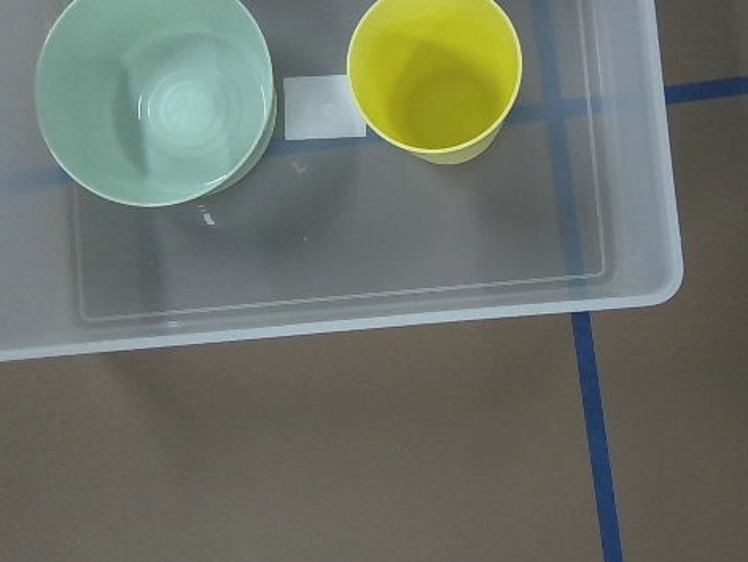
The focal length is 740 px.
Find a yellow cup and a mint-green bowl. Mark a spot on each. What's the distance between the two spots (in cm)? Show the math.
Yellow cup: at (433, 54), depth ≈ 39.0 cm
Mint-green bowl: at (153, 70), depth ≈ 41.4 cm
Offset in the image plane ≈ 15.8 cm
Depth offset = 41.4 - 39.0 = 2.4 cm
Distance = sqrt(offset in the image plane^2 + depth offset^2) = sqrt(15.8^2 + 2.4^2) = 16.0 cm
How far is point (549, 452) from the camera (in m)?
0.40
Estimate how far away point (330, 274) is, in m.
0.41
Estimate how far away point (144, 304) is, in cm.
40.9
